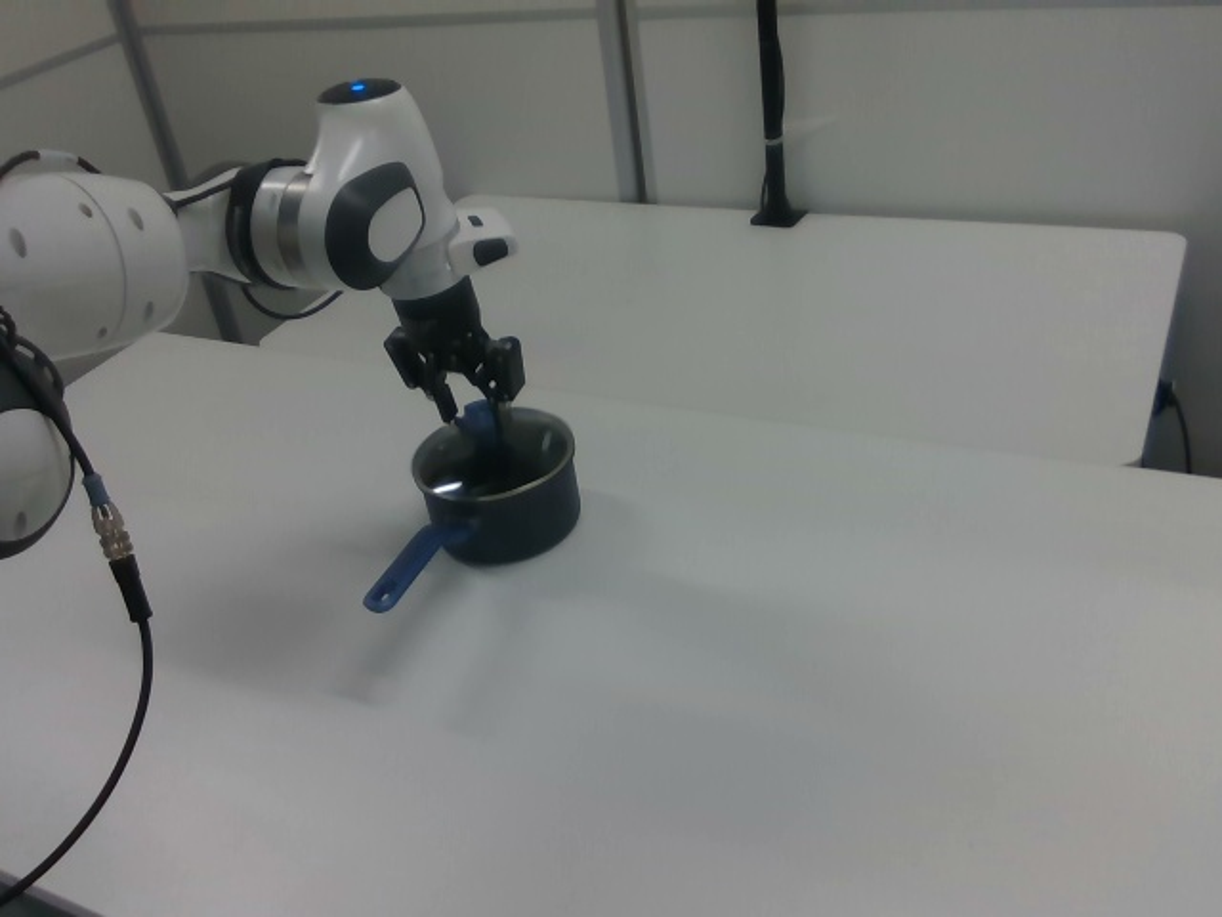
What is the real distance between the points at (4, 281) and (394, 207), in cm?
34.4
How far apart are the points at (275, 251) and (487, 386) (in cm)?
26.7
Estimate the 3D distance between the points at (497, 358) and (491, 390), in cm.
4.6
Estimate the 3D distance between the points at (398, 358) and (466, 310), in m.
0.113
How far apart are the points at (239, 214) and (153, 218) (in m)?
0.209
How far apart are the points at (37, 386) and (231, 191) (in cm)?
36.1
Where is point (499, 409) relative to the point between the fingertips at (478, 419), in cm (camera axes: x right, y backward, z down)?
2.5, 3.7, -0.8
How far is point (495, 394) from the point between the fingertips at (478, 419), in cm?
6.4
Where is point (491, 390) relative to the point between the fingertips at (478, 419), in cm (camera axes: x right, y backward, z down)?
1.9, 5.8, -2.6
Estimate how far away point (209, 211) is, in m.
0.914
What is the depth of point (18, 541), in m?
0.596
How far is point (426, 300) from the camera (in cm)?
103.9
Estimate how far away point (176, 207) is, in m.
0.878
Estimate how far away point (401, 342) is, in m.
1.130
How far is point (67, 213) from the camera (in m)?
0.663
